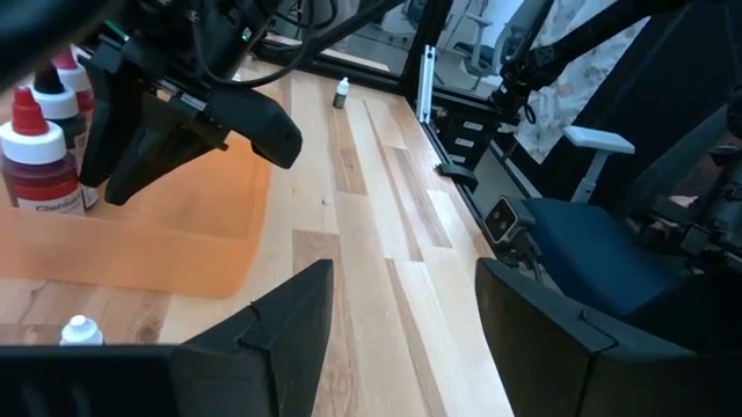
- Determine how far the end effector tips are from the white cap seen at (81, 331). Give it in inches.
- My estimate: 7.3 inches.
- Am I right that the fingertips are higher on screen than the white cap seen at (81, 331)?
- Yes.
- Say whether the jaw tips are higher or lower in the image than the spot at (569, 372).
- In the image, the jaw tips appear higher than the spot at (569, 372).
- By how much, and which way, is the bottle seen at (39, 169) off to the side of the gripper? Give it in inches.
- About 8.2 inches left.
